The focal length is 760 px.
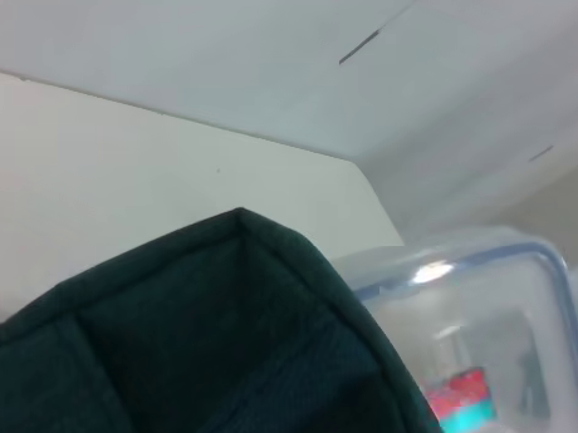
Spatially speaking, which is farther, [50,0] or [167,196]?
[167,196]

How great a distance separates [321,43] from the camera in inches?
23.74

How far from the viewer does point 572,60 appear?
948 millimetres

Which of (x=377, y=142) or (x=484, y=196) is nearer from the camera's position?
(x=377, y=142)

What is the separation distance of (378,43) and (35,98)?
11.90 inches

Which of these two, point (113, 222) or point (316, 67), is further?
point (316, 67)

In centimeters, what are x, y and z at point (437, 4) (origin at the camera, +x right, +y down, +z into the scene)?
(12.1, -17.4, 64.0)

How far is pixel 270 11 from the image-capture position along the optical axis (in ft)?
1.730

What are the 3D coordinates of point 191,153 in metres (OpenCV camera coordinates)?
(-0.076, -0.049, 0.592)

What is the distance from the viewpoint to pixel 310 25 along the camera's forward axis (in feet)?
1.874

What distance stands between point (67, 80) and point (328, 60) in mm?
232

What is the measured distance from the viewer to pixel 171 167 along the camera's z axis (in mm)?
557

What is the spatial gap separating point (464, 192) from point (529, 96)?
348 mm

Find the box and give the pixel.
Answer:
[491, 377]

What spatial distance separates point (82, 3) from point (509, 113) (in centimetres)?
72.1

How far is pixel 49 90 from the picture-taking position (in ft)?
1.588

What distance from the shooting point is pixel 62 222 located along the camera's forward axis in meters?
0.429

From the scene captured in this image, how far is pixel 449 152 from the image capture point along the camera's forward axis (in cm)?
105.5
